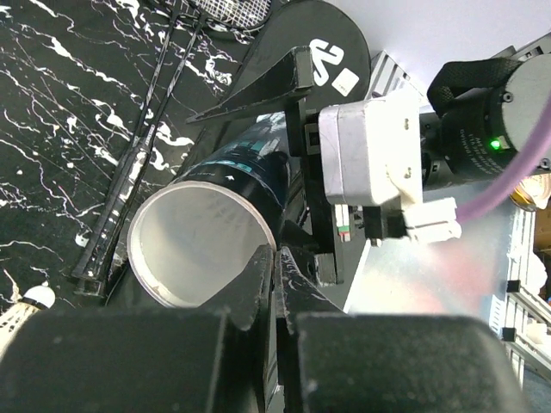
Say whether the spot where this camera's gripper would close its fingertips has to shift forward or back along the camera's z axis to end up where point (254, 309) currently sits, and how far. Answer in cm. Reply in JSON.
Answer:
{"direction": "back", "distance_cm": 7.1}

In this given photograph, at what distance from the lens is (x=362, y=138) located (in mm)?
126

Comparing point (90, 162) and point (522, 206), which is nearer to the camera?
point (90, 162)

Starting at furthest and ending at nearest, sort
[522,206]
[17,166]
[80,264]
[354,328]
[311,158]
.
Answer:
[522,206], [17,166], [80,264], [311,158], [354,328]

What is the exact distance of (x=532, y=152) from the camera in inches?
5.74

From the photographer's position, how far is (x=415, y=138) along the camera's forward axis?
13.9cm

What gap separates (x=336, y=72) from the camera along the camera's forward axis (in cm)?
64.4

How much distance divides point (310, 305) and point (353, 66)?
683 millimetres

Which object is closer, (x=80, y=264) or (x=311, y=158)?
(x=311, y=158)

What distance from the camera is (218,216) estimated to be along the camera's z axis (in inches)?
6.20

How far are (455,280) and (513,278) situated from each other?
21.1 cm

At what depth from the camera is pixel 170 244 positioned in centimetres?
16.1

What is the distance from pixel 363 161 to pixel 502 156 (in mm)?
87

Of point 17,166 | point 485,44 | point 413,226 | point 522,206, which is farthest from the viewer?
point 522,206

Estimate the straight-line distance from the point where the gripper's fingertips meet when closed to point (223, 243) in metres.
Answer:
0.03

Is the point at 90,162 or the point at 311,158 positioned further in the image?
the point at 90,162

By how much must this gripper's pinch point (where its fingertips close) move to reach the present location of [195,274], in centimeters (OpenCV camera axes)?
(-3.8, 1.3, 1.5)

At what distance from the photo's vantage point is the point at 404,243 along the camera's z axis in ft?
2.03

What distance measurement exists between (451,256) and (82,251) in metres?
0.65

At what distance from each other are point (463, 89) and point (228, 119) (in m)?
0.15

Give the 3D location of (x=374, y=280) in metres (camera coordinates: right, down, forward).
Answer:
(0.164, 0.120, 0.563)

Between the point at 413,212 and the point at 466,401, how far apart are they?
0.12 metres

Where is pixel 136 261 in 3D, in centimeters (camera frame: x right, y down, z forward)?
(-6.4, 2.3, 15.2)

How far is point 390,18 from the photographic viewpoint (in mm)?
672

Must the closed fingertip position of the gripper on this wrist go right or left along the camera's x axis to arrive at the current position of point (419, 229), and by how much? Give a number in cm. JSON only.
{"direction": "right", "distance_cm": 6.2}

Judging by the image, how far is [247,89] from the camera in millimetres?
218

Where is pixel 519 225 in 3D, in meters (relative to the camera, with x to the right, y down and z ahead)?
(0.601, 0.040, 0.822)
